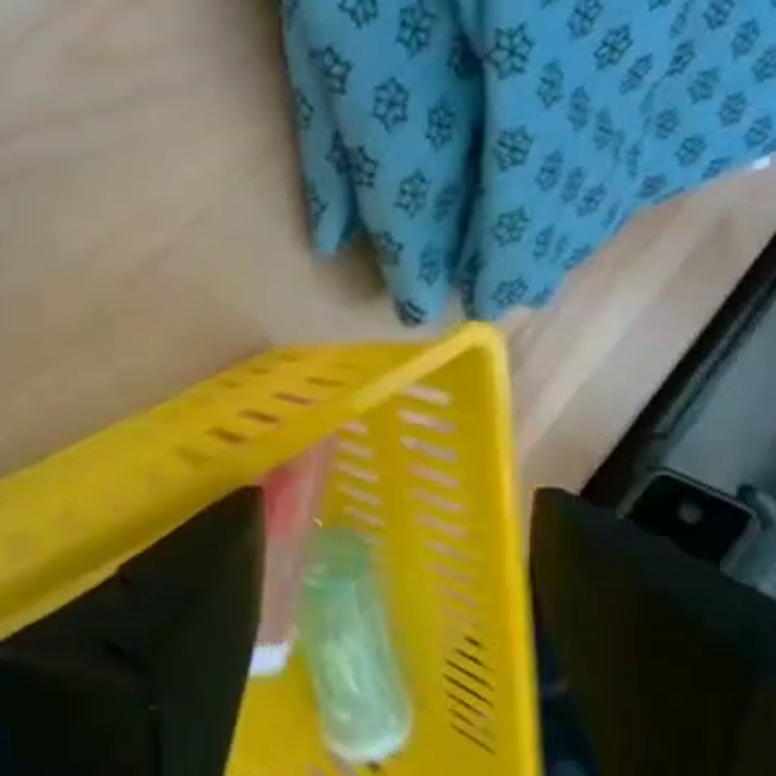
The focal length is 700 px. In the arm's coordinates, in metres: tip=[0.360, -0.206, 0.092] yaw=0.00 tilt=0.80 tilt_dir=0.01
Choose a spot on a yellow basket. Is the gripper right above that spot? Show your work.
Yellow basket: at (31, 541)
Spot straight below the gripper: (177, 421)
Error right in the image ≈ -0.041 m
Error up in the image ≈ -0.002 m
Image right, in the arm's axes = (cos(yaw), sin(yaw)) = (cos(0.00), sin(0.00)) = (1.000, 0.000)
Image up, in the arm's axes = (-sin(yaw), cos(yaw)) = (0.000, 1.000)
Move = error right × image right + error up × image up = -0.041 × (1.000, 0.000) + (-0.002) × (0.000, 1.000) = (-0.041, -0.002) m
New position = tip + move = (0.360, -0.206) + (-0.041, -0.002) = (0.319, -0.208) m
Length of the move = √((-0.041)² + (-0.002)²) = 0.041 m
Lined up (within 0.02 m)? 0.041 ≥ 0.02, so no
